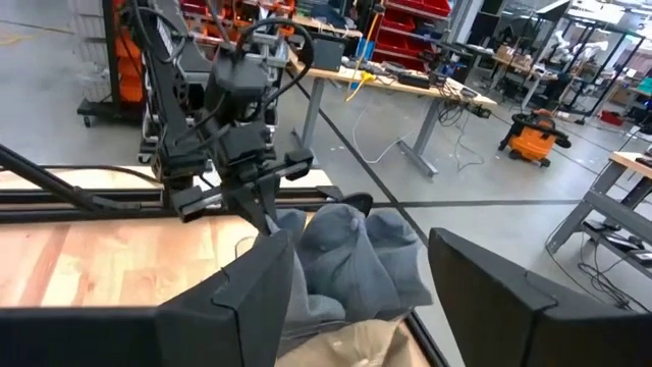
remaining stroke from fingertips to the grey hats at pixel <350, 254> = 26.8 centimeters.
